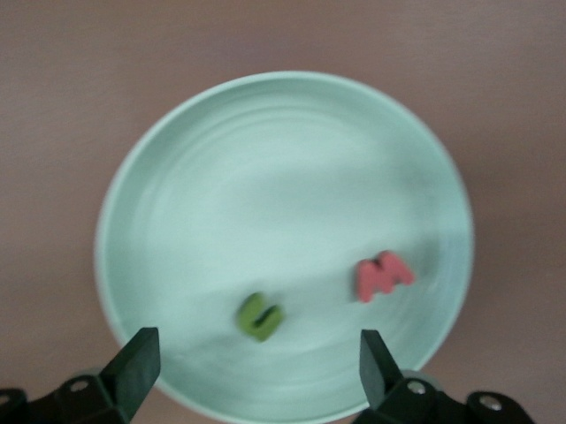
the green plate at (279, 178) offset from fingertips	right: 8 millimeters, up: 75 millimeters, forward: 39 millimeters
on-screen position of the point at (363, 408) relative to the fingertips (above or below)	below
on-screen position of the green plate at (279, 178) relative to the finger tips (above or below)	above
